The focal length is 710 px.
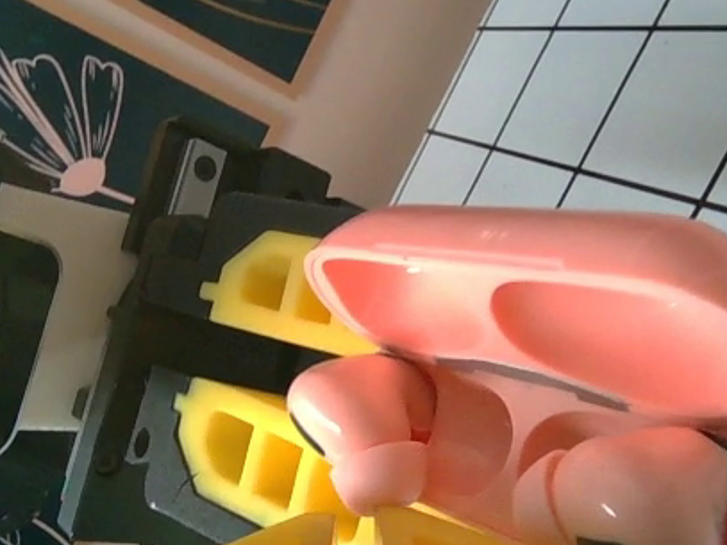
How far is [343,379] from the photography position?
0.093 metres

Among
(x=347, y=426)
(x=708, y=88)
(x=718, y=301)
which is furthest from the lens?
(x=708, y=88)

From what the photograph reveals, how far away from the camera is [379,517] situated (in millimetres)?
85

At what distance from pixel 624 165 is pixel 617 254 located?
0.396 m

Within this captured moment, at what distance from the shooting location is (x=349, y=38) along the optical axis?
673 mm

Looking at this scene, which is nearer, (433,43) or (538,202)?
(538,202)

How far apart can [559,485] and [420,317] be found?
27mm

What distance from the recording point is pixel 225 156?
0.544 feet

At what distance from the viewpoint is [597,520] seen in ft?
0.229

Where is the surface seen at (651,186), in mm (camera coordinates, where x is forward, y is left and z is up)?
(413, -166, 49)

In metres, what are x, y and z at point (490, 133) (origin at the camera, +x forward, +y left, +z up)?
(0.566, -0.100, 0.110)

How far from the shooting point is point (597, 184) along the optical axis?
17.70 inches

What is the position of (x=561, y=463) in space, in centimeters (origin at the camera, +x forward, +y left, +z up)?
(7.6, -2.1, -2.1)

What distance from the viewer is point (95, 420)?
0.139 meters

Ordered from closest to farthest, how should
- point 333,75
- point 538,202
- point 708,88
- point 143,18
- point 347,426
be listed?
point 347,426, point 708,88, point 538,202, point 143,18, point 333,75

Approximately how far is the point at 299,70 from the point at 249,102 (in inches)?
2.22

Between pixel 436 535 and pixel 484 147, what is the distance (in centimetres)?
51.0

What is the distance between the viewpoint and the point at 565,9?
541mm

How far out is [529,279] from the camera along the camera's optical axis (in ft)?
0.249

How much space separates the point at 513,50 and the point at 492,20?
2.38 inches

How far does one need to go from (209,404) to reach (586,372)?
7.3 centimetres

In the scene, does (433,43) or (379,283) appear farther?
(433,43)

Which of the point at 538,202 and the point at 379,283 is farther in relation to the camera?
the point at 538,202
